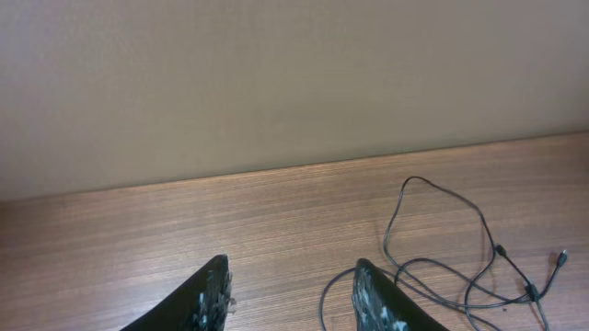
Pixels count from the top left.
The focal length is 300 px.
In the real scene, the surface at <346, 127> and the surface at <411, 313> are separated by 50.3cm, point to point.
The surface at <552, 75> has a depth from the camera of 50.1cm.
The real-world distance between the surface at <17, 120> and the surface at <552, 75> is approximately 87.6cm.
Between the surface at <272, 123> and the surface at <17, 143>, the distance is 42.9cm.
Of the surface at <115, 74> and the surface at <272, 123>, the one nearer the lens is the surface at <115, 74>.
